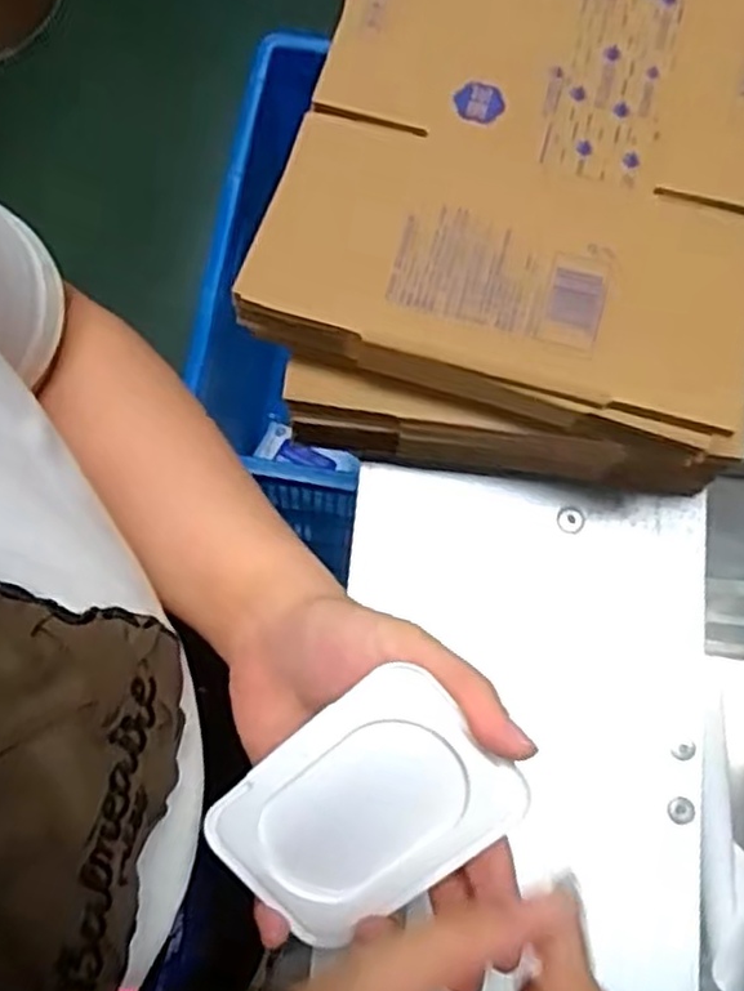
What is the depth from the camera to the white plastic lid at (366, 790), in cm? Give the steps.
Opposite edges: (255, 899), (465, 722)
Real size parallel to the image plane ≈ 9.9 cm
Size in the image = √((465 - 255)² + (899 - 722)²) = 275 px
Focal length ≈ 900 px
Depth = focal length · real size / size in the image = 900 · 9.9 / 275 = 32.4 cm
